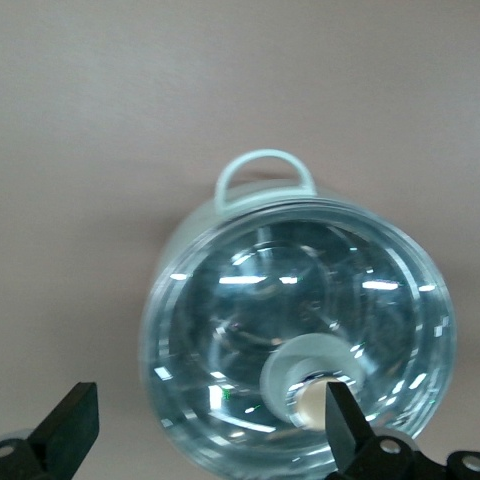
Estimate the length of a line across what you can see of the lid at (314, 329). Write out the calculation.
Actual size ≈ 24.7 cm
Edges: (153, 404), (438, 272)
Size in pixels = √((438 − 153)² + (404 − 272)²) = 314 px
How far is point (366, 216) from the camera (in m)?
0.280
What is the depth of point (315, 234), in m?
0.374
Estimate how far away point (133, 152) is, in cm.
37.9
